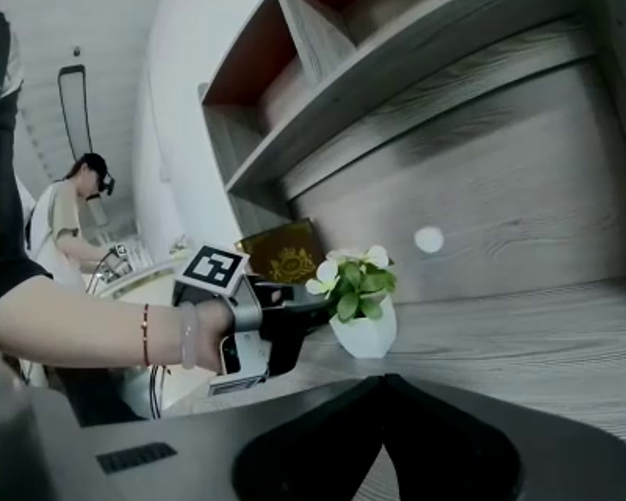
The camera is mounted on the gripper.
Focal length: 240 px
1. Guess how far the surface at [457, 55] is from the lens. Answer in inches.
8.0 in, roughly.
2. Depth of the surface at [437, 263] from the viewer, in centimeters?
That's 34.3 cm.
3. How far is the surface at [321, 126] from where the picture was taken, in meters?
0.339 m from the camera.
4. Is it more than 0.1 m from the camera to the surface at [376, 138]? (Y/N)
Y
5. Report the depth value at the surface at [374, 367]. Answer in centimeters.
Roughly 27.3 cm from the viewpoint.
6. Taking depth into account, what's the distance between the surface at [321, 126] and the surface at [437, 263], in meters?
Estimated: 0.282 m.
